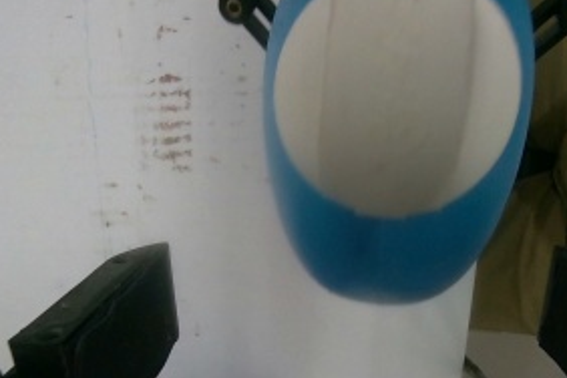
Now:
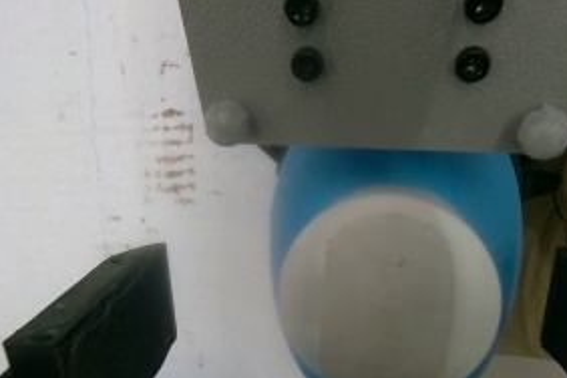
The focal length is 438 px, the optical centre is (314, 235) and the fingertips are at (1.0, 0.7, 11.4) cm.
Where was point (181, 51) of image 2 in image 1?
[179, 15]
